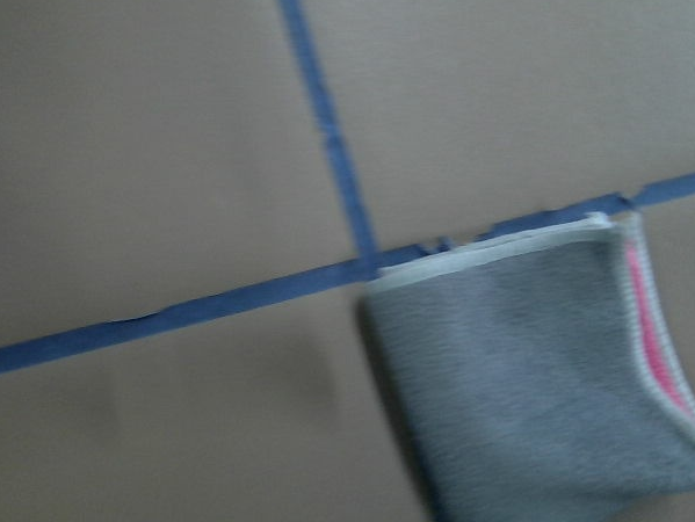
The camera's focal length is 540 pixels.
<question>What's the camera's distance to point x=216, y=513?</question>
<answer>approximately 22 centimeters</answer>
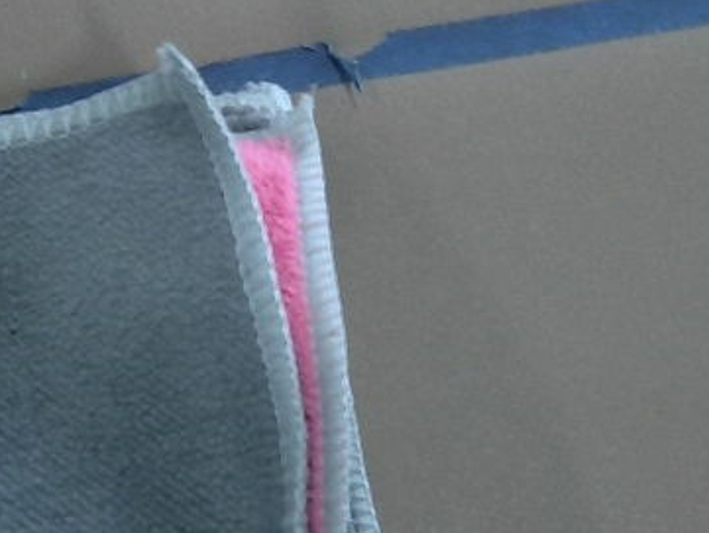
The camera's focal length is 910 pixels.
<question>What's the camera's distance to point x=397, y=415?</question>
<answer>approximately 21 centimeters</answer>
